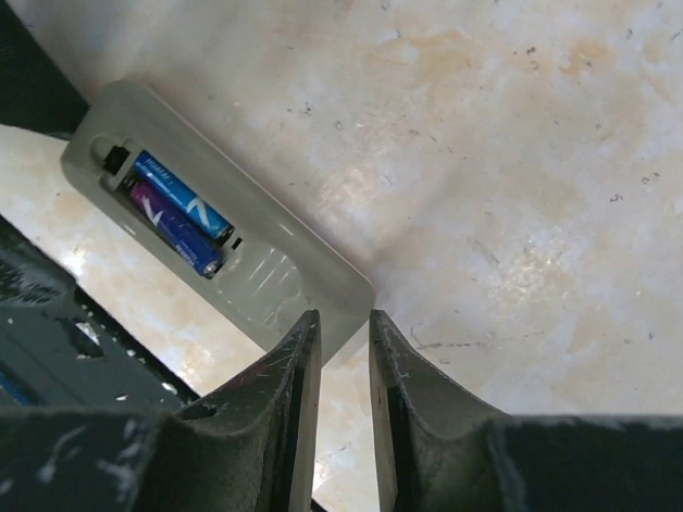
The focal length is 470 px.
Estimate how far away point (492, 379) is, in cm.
19.1
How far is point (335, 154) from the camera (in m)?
0.182
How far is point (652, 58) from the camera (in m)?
0.157
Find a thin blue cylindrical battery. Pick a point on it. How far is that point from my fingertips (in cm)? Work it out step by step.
Where the fingertips would meet: at (345, 319), depth ≈ 14.9 cm
Thin blue cylindrical battery: at (170, 186), depth ≈ 17.3 cm
Forward = object depth - fingertip depth = 17.3 - 14.9 = 2.4 cm
Right of the fingertips ≈ -6.5 cm
Down from the fingertips ≈ -4.6 cm
Total distance = √(forward² + right² + down²) = √(2.4² + (-6.5)² + (-4.6)²) = 8.3 cm
